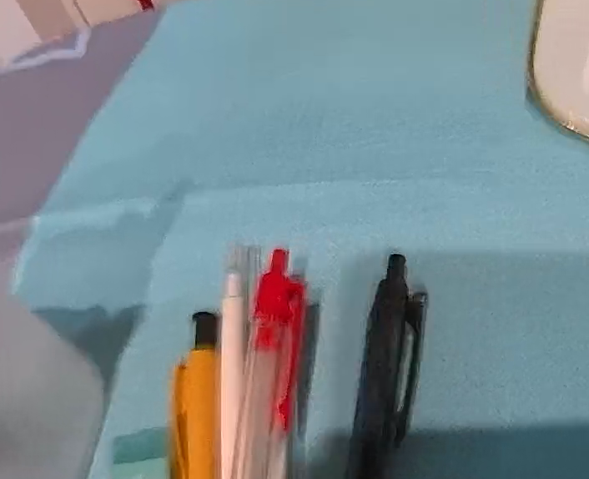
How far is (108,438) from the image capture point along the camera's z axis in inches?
5.35

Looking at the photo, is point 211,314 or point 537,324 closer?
point 537,324

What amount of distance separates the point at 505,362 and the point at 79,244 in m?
0.156

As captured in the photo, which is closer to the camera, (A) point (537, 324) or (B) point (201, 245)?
(A) point (537, 324)

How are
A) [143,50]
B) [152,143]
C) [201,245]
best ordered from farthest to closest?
[143,50] > [152,143] > [201,245]

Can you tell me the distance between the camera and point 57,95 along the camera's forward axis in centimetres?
28.0

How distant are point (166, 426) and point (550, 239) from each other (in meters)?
0.122

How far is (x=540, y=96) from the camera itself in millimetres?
168

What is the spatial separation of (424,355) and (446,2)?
188mm

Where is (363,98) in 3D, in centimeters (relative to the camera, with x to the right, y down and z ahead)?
(2.5, -5.5, 19.4)

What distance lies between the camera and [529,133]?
0.164 metres

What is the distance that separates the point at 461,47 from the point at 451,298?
0.125 metres

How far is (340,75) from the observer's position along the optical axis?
0.208m

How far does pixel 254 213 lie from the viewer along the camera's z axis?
6.72 inches

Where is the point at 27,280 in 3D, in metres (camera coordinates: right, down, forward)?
(-0.107, 0.010, 0.187)

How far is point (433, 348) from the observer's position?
0.414 ft

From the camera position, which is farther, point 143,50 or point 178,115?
point 143,50

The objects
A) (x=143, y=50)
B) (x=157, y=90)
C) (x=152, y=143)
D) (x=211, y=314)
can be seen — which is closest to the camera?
(x=211, y=314)

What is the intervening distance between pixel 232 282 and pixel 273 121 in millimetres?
80

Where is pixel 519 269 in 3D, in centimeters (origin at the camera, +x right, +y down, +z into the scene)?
(6.2, 0.6, 13.3)

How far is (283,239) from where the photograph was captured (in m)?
0.160

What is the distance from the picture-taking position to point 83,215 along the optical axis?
198 millimetres

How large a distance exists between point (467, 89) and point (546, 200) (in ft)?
0.200
